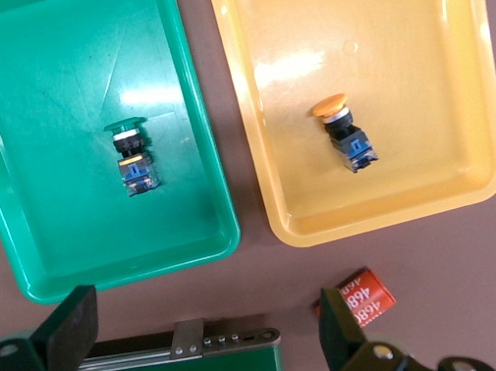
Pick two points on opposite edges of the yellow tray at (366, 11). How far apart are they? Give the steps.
Real span ≈ 26.3 cm
Edges: (237, 95), (489, 34)
Span in pixels = √((489 - 237)² + (95 - 34)²) = 259 px
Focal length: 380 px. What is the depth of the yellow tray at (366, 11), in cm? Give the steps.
Distance = focal length · real span / span in pixels = 380 · 26.3 / 259 = 38.6 cm
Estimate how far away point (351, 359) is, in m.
0.10
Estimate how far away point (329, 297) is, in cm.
13.7
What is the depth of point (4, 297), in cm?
44.2
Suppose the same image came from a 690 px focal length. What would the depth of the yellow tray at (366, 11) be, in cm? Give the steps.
Distance = focal length · real span / span in pixels = 690 · 26.3 / 259 = 70.1 cm
